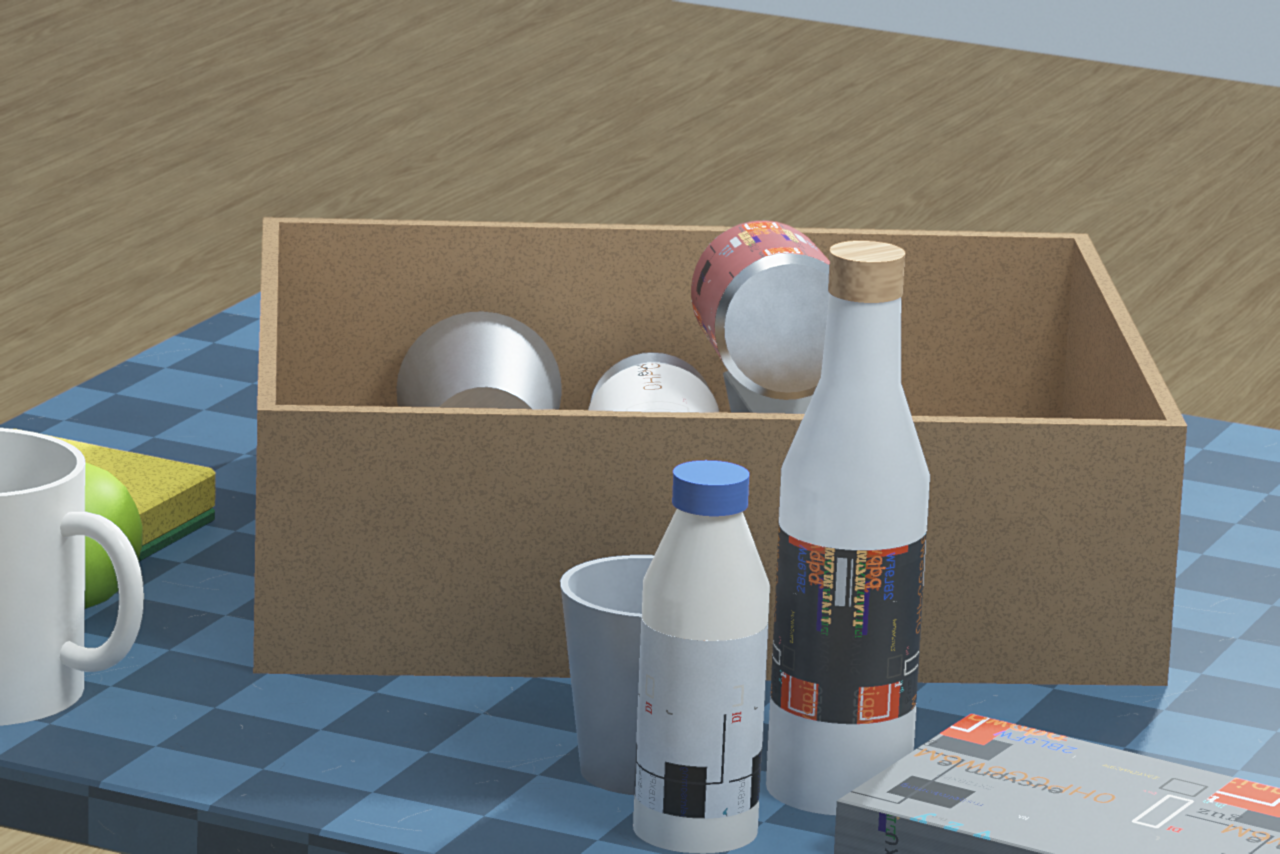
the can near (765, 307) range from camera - 7 feet
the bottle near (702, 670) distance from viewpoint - 7 feet
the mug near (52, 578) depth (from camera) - 7 feet
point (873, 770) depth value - 7 feet
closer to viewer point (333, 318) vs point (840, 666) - point (840, 666)
